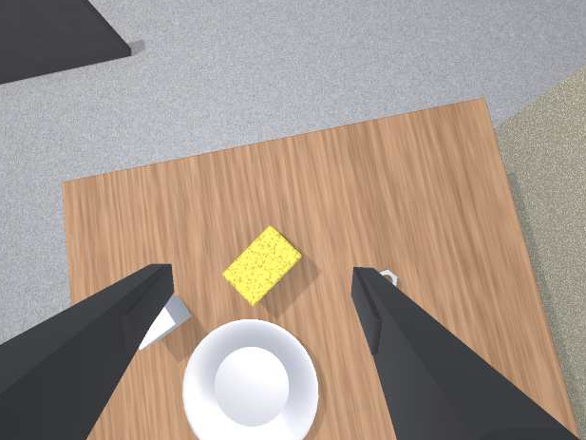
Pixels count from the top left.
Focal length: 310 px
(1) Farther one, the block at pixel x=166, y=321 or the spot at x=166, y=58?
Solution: The spot at x=166, y=58
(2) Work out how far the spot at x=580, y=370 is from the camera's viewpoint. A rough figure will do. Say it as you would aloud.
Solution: Five hundred ten millimetres
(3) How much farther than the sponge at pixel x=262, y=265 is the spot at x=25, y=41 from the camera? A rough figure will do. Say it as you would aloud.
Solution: Seven hundred twenty-seven millimetres
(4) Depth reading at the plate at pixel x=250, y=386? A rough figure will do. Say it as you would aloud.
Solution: Three hundred ninety-six millimetres
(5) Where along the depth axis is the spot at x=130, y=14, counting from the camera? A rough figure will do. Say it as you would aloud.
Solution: One thousand two hundred ninety millimetres
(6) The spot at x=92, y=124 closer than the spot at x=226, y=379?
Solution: No
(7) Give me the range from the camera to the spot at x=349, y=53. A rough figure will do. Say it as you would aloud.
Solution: One thousand two hundred two millimetres
